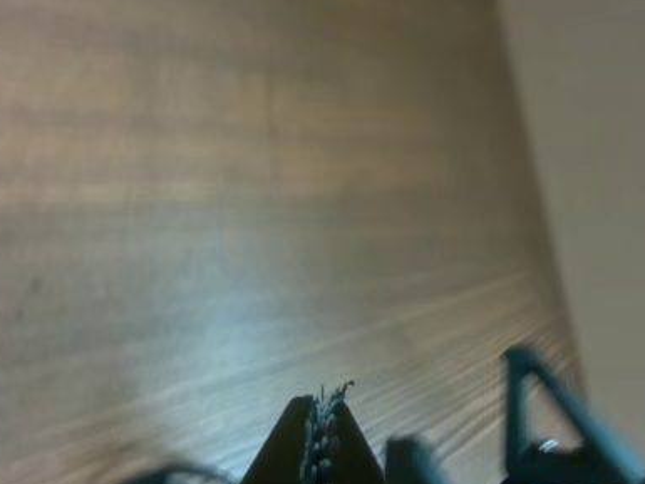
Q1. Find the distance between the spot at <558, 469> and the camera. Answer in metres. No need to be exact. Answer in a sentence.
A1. The z-distance from the camera to the spot at <558, 469> is 0.27 metres.

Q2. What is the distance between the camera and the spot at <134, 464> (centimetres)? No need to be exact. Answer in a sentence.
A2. The spot at <134, 464> is at a depth of 31 centimetres.

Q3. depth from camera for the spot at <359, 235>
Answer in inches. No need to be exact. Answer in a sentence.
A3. The estimated depth of the spot at <359, 235> from the camera is 19 inches.

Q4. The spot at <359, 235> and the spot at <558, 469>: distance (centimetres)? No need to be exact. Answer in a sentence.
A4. The spot at <558, 469> lies at a distance from the spot at <359, 235> of about 25 centimetres.

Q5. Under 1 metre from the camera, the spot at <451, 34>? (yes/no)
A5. Yes

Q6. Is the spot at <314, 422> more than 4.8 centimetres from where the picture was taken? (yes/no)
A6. Yes

